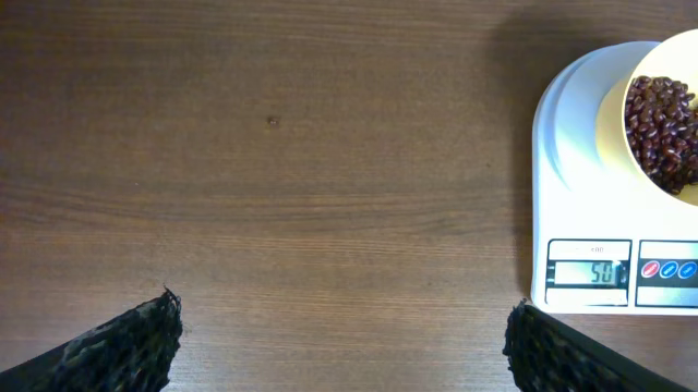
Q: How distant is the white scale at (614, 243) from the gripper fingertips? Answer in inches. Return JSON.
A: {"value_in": 11.3}
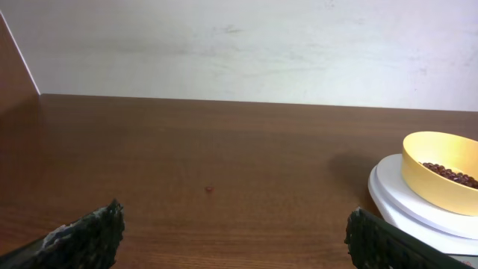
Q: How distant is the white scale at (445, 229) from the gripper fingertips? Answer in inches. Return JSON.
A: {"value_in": 11.4}
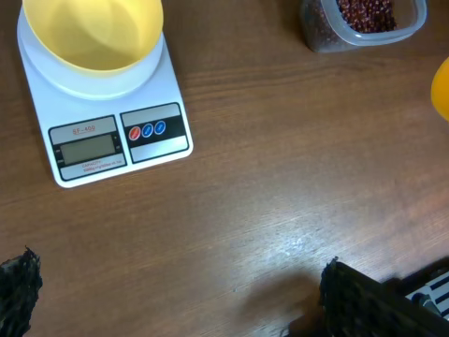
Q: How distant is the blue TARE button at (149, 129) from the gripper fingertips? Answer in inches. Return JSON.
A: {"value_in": 10.0}
